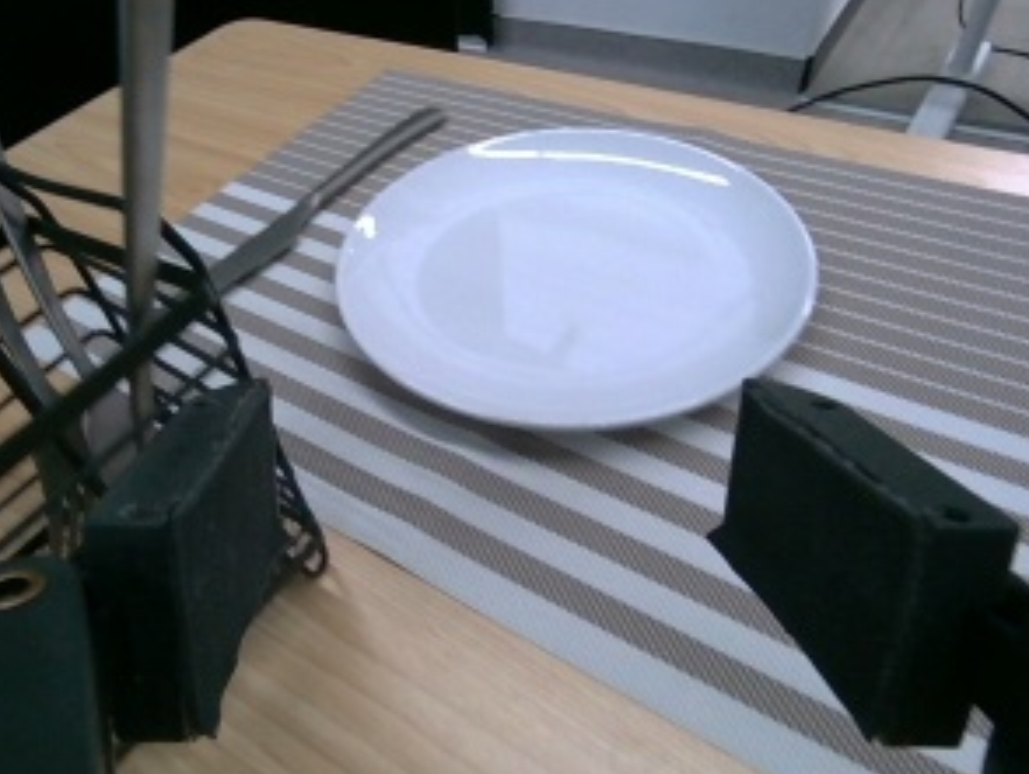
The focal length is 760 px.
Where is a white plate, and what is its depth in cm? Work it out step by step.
Position in the image: (579, 271)
Edges: (337, 278), (813, 278)
Size in the image = 813 - 337 = 476 px
True size ≈ 19.6 cm
Depth = focal length · true size / size in the image = 760 · 19.6 / 476 = 31.3 cm
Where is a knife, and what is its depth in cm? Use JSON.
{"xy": [271, 243], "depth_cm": 38.2}
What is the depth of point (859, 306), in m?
0.31
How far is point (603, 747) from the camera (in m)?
0.21
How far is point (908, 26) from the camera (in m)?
1.73
